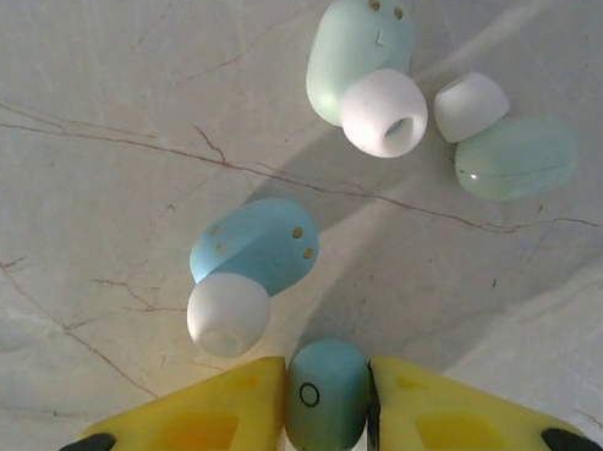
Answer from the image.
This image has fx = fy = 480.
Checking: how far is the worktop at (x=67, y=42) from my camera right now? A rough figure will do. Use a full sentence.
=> Measured from the camera, the worktop at (x=67, y=42) is 7 centimeters away.
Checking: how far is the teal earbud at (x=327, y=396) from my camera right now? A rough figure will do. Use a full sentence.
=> Measured from the camera, the teal earbud at (x=327, y=396) is 8 centimeters away.
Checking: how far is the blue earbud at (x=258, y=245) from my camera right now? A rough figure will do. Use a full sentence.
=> Measured from the camera, the blue earbud at (x=258, y=245) is 7 centimeters away.
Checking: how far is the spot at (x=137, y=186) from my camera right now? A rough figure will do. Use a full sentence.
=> Measured from the camera, the spot at (x=137, y=186) is 8 centimeters away.
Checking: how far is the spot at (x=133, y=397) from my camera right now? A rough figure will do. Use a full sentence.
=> Measured from the camera, the spot at (x=133, y=397) is 9 centimeters away.
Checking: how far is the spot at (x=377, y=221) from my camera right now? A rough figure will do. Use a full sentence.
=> Measured from the camera, the spot at (x=377, y=221) is 9 centimeters away.
